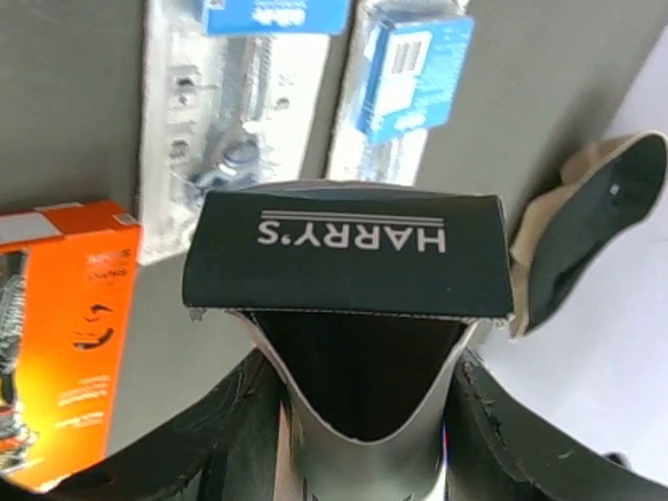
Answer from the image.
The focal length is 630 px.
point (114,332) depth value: 29.0 cm.
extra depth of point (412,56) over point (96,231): 10.5 cm.
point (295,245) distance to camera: 10.5 cm.
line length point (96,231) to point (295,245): 17.2 cm.
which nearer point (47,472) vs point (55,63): Point (55,63).
